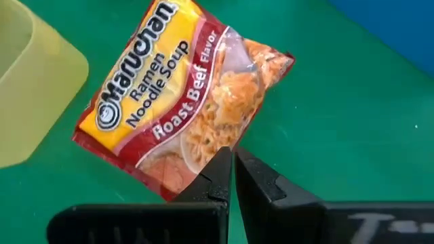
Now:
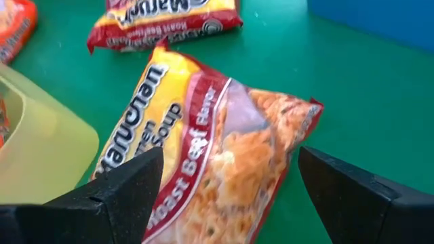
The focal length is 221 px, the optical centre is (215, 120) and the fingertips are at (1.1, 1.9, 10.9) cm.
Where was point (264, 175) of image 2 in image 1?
[249, 105]
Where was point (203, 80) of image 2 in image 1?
[207, 24]
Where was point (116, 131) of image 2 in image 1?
[124, 59]
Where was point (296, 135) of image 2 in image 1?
[274, 78]
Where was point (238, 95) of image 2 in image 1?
[234, 42]
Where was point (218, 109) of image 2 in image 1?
[218, 51]
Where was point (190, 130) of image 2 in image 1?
[194, 66]
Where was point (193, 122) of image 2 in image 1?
[197, 59]
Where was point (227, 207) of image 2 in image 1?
[220, 125]
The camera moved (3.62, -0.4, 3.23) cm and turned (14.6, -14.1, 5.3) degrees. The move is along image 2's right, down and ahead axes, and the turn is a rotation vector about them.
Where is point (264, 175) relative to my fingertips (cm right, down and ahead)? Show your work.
In image 1: (249, 105)
Lens distortion: small
Without the rotation = (249, 105) rotated by (-14.6, 14.1, -5.3) degrees = (310, 157)
Shift in x = 310 - 264 = 46 px
Pixels from centre = 310 - 215 = 95 px
Depth = (focal length * move right - pixels from centre * move ahead) / shift = (221 * 3.62 - 95 * 3.23) / 46 = (800.02 - 306.85) / 46 = 493.17 / 46 = 10.7 cm
Right of the camera = (x - centre x) * depth / focal length = (264 - 215) * 10.7 / 221 = 2.4 cm
Down from the camera = (y - centre y) * depth / focal length = (175 - 120) * 10.7 / 221 = 2.7 cm
From the fingertips = (right, down, depth) - fingertips = (2.4, 2.7, 10.7) - (1.1, 1.9, 10.9) = (1.3, 0.8, -0.2) cm
Is that point where the fingertips would close? yes
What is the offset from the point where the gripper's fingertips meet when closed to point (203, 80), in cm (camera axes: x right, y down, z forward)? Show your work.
In image 1: (207, 24)
Lens distortion: small
Without the rotation = (207, 24) rotated by (-14.6, 14.1, -5.3) degrees = (255, 83)
Shift in x = 255 - 203 = 52 px
Pixels from centre = 255 - 215 = 40 px
Depth = (focal length * move right - pixels from centre * move ahead) / shift = (221 * 3.62 - 40 * 3.23) / 52 = (800.02 - 129.2) / 52 = 670.82 / 52 = 12.9 cm
Right of the camera = (x - centre x) * depth / focal length = (203 - 215) * 12.9 / 221 = -0.7 cm
Down from the camera = (y - centre y) * depth / focal length = (80 - 120) * 12.9 / 221 = -2.3 cm
From the fingertips = (right, down, depth) - fingertips = (-0.7, -2.3, 12.9) - (1.1, 1.9, 10.9) = (-1.8, -4.2, 2.0) cm
Is that point where the fingertips would close? no
